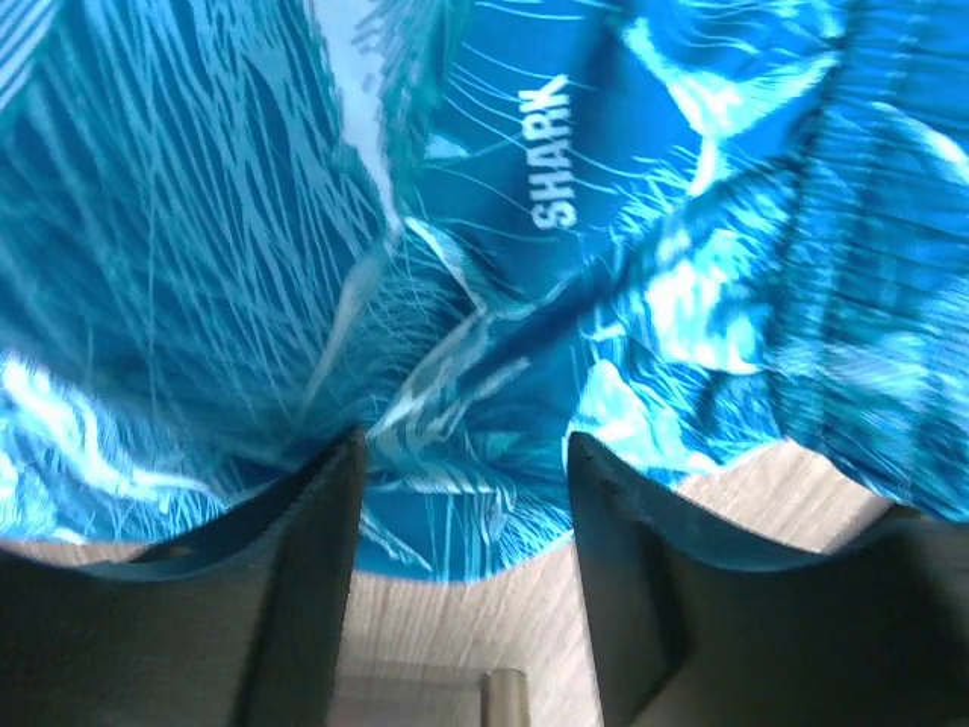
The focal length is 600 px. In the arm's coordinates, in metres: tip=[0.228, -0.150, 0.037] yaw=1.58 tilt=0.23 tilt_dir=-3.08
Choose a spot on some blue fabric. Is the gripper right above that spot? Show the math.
Blue fabric: at (482, 230)
Spot straight below the gripper: (472, 425)
Gap right in the image ≈ 0.003 m
Gap up in the image ≈ 0.057 m
Image right, in the arm's axes = (cos(yaw), sin(yaw)) = (cos(1.58), sin(1.58)) = (-0.009, 1.000)
Image up, in the arm's axes = (-sin(yaw), cos(yaw)) = (-1.000, -0.009)
Move = gap right × image right + gap up × image up = 0.003 × (-0.009, 1.000) + 0.057 × (-1.000, -0.009) = (-0.057, 0.002) m
Goal = tip + move = (0.228, -0.150) + (-0.057, 0.002) = (0.171, -0.148) m
Length of the move = √((-0.057)² + 0.002²) = 0.057 m
Lined up (within 0.02 m)? 0.057 ≥ 0.02, so no
